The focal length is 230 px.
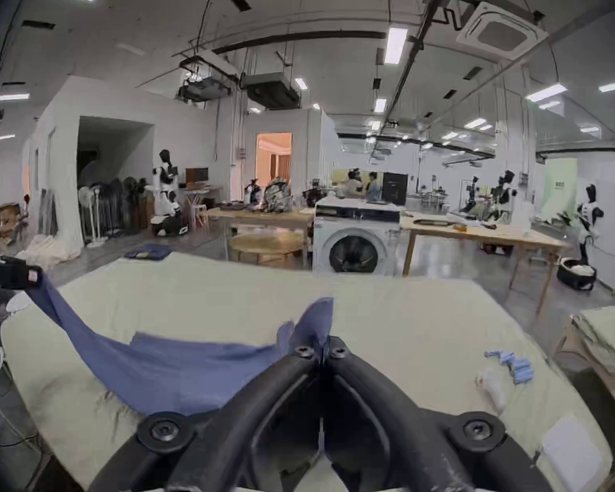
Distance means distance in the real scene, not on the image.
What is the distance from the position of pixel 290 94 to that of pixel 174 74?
11.495 feet

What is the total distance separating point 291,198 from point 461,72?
7.989 m

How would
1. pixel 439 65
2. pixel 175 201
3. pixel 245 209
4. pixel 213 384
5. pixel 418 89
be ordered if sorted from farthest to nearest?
pixel 418 89 > pixel 439 65 > pixel 175 201 > pixel 245 209 > pixel 213 384

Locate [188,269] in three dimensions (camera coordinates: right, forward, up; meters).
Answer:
(-0.608, 1.045, -0.120)

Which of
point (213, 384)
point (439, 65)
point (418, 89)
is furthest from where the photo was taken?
point (418, 89)

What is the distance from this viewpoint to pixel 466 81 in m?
5.176

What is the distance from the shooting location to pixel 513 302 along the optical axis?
5.369 ft

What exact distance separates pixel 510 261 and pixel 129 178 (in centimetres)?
769.1

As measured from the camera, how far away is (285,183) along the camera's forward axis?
177.2cm

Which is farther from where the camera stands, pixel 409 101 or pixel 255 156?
pixel 409 101

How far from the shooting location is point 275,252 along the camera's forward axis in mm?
1773

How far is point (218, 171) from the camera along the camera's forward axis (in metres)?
5.925

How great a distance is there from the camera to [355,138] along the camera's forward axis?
7.869 metres

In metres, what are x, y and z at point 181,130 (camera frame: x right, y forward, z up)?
(-3.232, 4.658, 2.866)

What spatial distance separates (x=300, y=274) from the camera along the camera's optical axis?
1076mm

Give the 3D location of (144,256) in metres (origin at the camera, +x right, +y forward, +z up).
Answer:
(-0.923, 1.069, -0.065)

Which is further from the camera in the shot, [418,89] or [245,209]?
[418,89]

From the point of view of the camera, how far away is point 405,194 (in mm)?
7263

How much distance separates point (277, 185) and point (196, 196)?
3422 mm

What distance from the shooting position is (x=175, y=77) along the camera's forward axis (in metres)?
4.456

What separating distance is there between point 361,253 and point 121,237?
4577 millimetres

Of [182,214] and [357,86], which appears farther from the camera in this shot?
[357,86]

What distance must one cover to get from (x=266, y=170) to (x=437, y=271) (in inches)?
229.64
